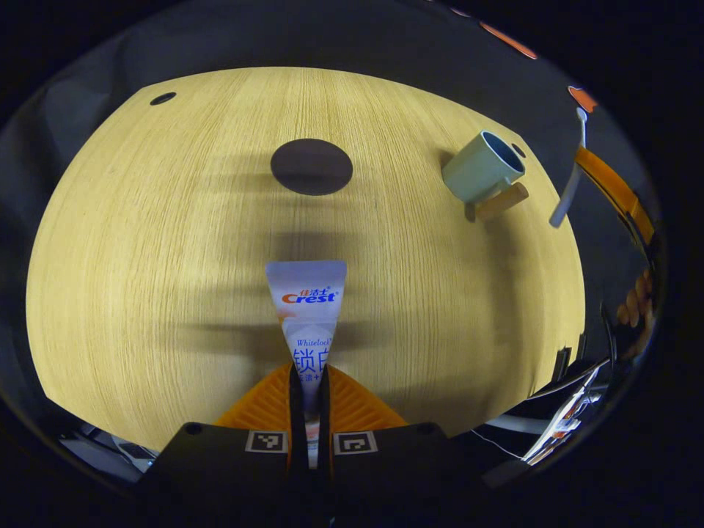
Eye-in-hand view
[request] Estimate depth: pixel (246, 165). In inches, please. Answer in a sentence.
[reply] Judging by eye, pixel (246, 165) is 12 in from the camera.
[request] 19 in — is pixel (216, 281) closer than that to the camera? Answer yes or no.
[reply] Yes
[request] Tell me which of pixel (111, 232) and pixel (376, 108) is more distant from the lens. Answer in a sentence.
[reply] When pixel (111, 232) and pixel (376, 108) are compared by camera distance, the farther is pixel (376, 108).
[request] What's the straight distance from pixel (376, 108) over to pixel (111, 232) in inches? Answer in a sentence.
[reply] As the crow flies, pixel (376, 108) to pixel (111, 232) is 24 in.
[request] I'd like the distance from the camera to pixel (137, 133). In inches, please. Answer in a sentence.
[reply] Measured from the camera, pixel (137, 133) is 10 in away.
